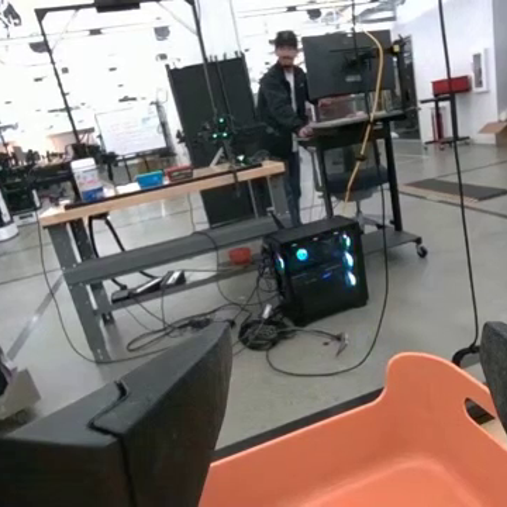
Q1. How far does the arm still need to advance before the fingertips are even with the orange bin at x=393, y=437? Reply in plain English.
A1. 16.2 cm.

Q2. Would lining up on the orange bin at x=393, y=437 mean heading right? Reply YES or NO.
A2. YES.

